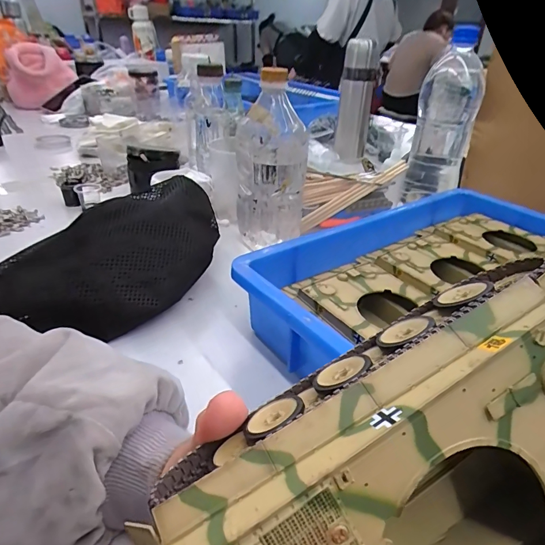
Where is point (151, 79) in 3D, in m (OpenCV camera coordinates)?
(-0.385, -0.616, 1.274)

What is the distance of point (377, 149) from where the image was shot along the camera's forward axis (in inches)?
37.37

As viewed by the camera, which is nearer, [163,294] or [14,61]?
[163,294]

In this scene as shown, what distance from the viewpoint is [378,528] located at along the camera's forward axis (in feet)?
0.35

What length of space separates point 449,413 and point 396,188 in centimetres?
55.7

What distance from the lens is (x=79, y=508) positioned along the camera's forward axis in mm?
189

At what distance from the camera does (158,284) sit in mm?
384

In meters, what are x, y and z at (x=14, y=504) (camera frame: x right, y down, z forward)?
(-0.127, 0.114, 0.196)

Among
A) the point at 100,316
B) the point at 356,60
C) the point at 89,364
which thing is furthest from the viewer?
the point at 356,60

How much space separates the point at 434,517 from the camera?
15.4 cm

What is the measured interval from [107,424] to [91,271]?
19.1 cm

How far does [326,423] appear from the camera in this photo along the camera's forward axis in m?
0.12

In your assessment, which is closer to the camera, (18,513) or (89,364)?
(18,513)

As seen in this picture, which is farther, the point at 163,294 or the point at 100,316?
the point at 163,294

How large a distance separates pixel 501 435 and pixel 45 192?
0.71 metres

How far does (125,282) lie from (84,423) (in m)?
0.18

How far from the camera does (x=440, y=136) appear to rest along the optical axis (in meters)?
0.56

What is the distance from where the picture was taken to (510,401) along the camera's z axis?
0.12 metres

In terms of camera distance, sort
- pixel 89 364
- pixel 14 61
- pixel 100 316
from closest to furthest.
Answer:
pixel 89 364 < pixel 100 316 < pixel 14 61

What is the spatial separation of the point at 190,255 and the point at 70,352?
0.589 feet

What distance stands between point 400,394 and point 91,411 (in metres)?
0.16

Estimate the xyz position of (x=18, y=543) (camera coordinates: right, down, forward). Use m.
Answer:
(-0.121, 0.129, 0.191)

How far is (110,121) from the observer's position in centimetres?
89.1
